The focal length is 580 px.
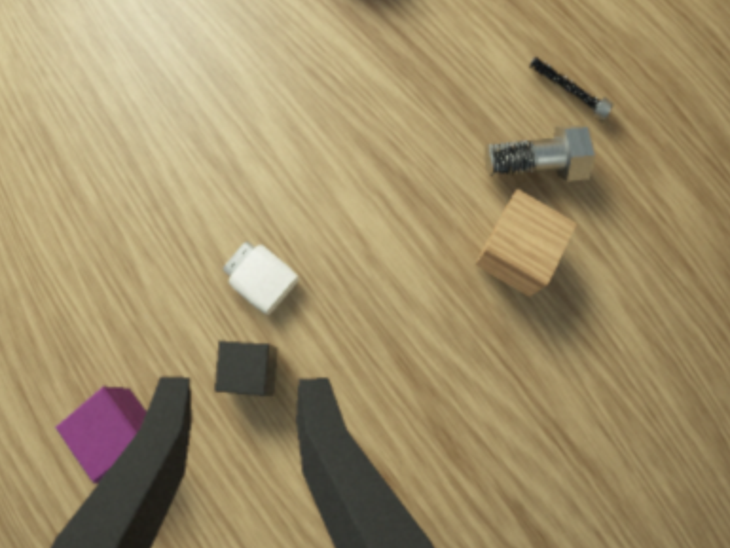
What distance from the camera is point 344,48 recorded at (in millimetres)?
302

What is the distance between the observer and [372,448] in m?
0.261

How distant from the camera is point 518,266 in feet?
0.802

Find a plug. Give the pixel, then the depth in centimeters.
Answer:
[260,275], 26.7 centimeters

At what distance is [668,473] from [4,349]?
351 mm

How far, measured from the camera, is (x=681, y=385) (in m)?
0.262

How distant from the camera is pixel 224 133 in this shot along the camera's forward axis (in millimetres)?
294

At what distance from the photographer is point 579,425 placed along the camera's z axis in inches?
10.24

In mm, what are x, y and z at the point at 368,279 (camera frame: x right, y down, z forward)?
(2, 3, 277)

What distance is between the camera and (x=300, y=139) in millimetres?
292

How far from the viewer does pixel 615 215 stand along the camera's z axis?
0.279m

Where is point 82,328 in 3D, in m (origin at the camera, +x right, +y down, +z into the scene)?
(-0.144, 0.031, 0.274)

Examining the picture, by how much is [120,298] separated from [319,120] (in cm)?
13.9

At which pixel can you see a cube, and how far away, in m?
[245, 368], 0.246 m

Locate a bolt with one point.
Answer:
(545, 154)
